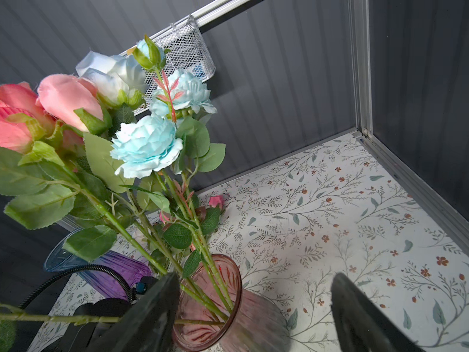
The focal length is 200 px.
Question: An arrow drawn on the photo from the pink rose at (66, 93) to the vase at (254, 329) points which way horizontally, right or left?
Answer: right

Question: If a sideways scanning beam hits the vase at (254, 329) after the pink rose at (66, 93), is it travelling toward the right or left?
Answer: right

